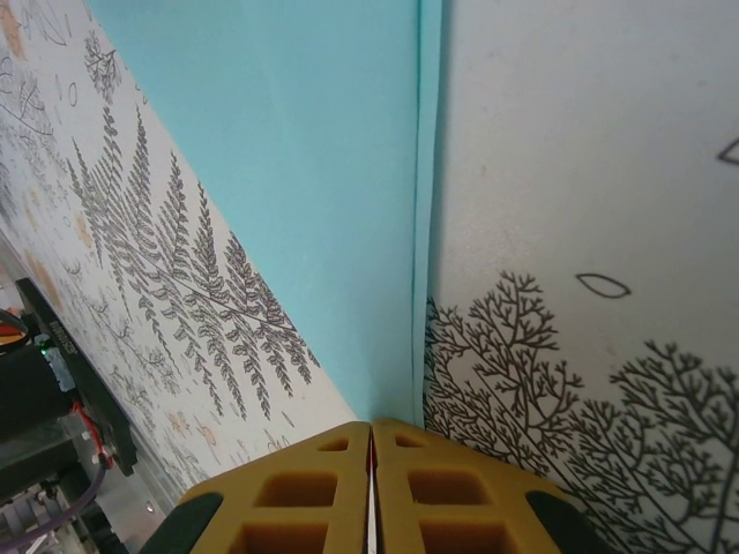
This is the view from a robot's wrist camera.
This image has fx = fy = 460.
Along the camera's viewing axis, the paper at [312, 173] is 7.8 cm out.
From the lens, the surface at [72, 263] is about 24.6 cm away.
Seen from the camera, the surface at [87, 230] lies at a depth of 19.8 cm.
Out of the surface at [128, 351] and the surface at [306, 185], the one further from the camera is the surface at [128, 351].
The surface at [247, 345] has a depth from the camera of 12.4 cm.
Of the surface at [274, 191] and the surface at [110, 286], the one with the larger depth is the surface at [110, 286].
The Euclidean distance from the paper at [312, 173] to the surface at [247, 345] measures 6.3 cm.
